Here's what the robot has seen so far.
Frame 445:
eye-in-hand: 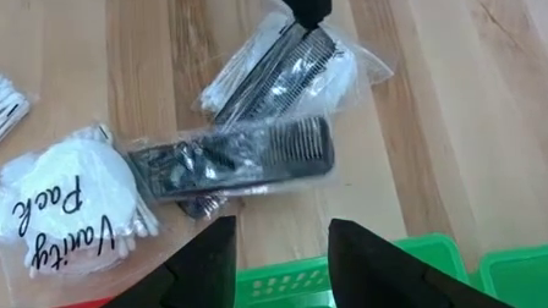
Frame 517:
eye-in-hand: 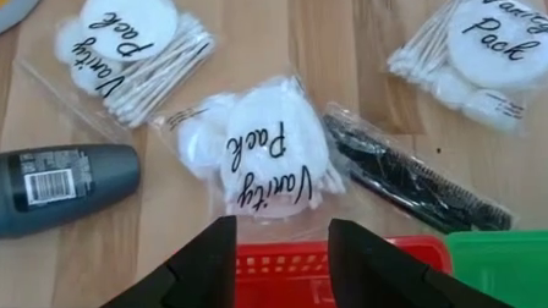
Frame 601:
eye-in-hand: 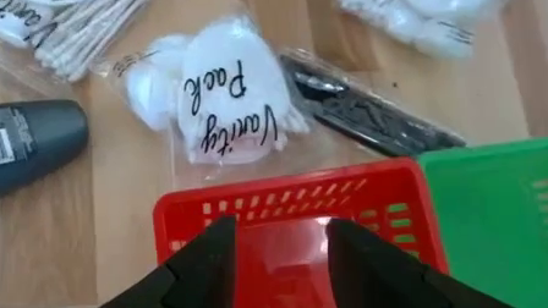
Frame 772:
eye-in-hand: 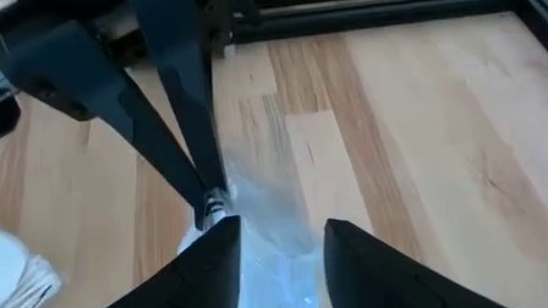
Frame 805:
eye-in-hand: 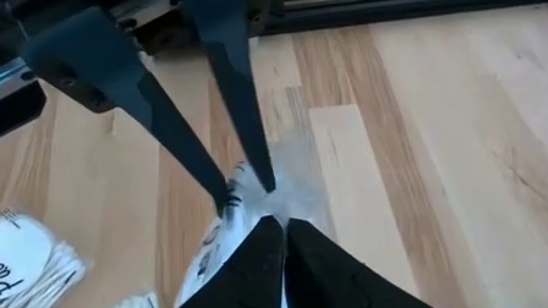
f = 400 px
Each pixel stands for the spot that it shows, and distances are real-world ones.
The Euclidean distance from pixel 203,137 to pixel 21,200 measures 6.2 in.
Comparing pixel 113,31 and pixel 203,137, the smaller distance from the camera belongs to pixel 113,31.
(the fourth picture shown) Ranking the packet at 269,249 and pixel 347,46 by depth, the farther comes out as pixel 347,46.
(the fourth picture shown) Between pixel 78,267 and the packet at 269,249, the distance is 5.4 in.
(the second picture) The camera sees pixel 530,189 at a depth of 9.7 in.
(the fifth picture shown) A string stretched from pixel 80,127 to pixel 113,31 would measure 10.2 in.
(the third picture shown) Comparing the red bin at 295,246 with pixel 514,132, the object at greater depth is pixel 514,132.
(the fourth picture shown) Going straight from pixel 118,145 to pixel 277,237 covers 6.4 in.
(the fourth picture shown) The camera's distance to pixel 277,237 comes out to 11.2 in.
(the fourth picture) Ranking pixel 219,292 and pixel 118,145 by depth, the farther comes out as pixel 118,145.
